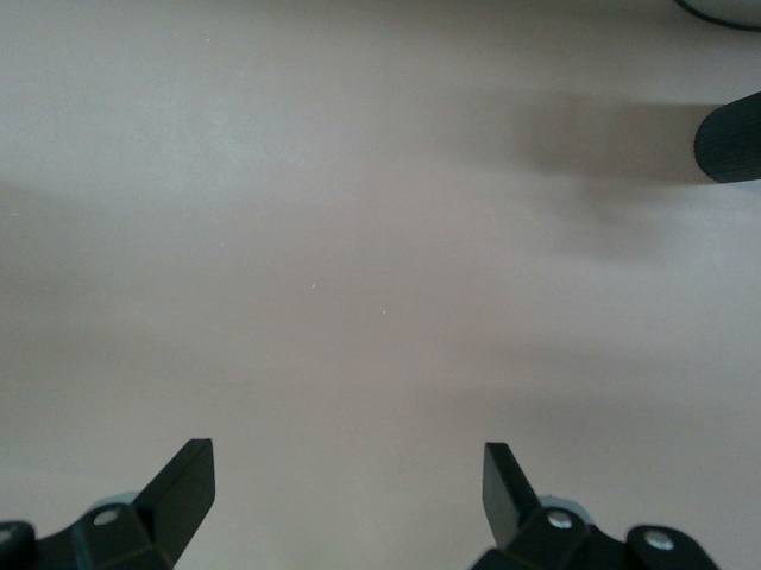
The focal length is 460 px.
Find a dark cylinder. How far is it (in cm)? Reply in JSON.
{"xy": [728, 139], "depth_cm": 49.3}
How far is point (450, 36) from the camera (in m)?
0.557
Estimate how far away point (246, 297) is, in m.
0.611
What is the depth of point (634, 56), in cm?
55.4
